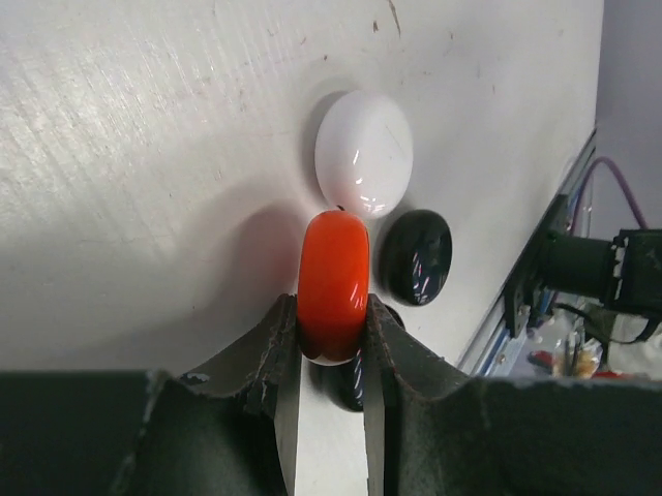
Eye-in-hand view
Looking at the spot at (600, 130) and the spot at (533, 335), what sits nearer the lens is the spot at (533, 335).
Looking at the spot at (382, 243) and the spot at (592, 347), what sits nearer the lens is the spot at (382, 243).
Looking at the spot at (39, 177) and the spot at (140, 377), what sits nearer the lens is the spot at (140, 377).
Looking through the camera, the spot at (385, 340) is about 10cm away.
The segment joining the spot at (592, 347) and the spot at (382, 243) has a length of 88cm.
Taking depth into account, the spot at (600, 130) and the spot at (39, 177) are 73cm apart.
